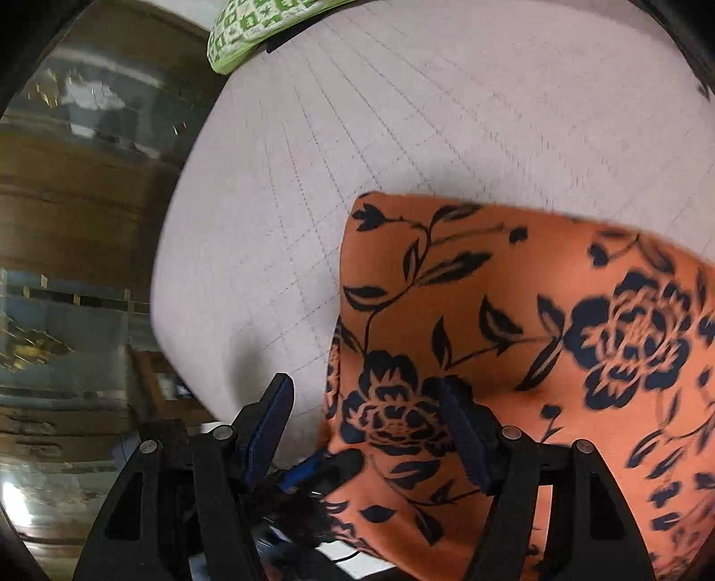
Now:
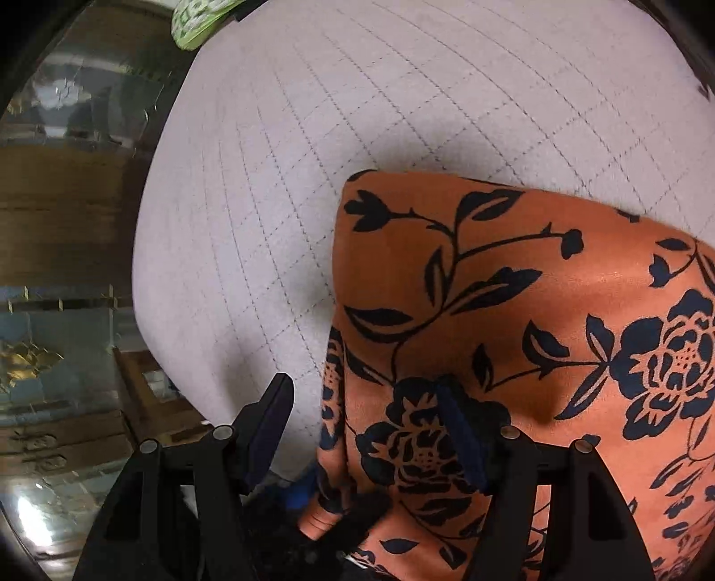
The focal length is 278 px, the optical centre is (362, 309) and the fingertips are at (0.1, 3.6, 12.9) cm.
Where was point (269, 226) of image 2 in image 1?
[291, 238]
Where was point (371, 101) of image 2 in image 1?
[380, 138]
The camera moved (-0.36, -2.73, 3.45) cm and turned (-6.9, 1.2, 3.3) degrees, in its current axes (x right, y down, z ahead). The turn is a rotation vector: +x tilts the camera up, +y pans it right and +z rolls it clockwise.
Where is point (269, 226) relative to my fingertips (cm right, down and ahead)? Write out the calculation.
Same point in image 1: (291, 238)
Lens distortion: too large to triangulate
Depth ≈ 20.1 cm
Right of the camera ≈ -7.2 cm
Down from the camera ≈ -6.4 cm
From the fingertips = (right, down, depth) - fingertips = (-7.2, -6.4, 20.1) - (0.1, 3.6, 12.9) = (-7.3, -10.0, 7.2) cm
Between the fingers? no
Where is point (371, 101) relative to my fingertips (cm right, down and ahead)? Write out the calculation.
Same point in image 1: (380, 138)
Lens distortion: too large to triangulate
Depth ≈ 15.3 cm
Right of the camera ≈ 0.6 cm
Down from the camera ≈ -14.5 cm
From the fingertips = (right, down, depth) - fingertips = (0.6, -14.5, 15.3) - (0.1, 3.6, 12.9) = (0.5, -18.1, 2.4) cm
Between the fingers? no
